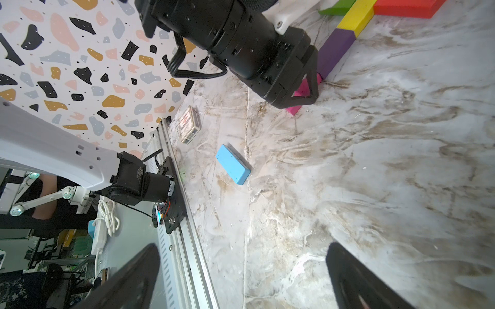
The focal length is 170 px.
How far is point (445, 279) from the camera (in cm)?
13.0
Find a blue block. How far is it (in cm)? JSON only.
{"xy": [232, 164], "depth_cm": 29.8}
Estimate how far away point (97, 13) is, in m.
0.44
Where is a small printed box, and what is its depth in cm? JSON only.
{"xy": [189, 122], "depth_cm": 44.8}
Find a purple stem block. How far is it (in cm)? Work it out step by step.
Location: (341, 39)
Endpoints: (323, 44), (341, 57)
Size in pixels = √((341 - 323)² + (57 - 44)²) = 22 px
True size ≈ 3.1 cm
Depth = focal length × true size / size in pixels = 170 × 3.1 / 22 = 24.0 cm
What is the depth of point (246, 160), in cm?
30.1
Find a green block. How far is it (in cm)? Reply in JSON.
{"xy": [337, 12], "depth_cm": 25.8}
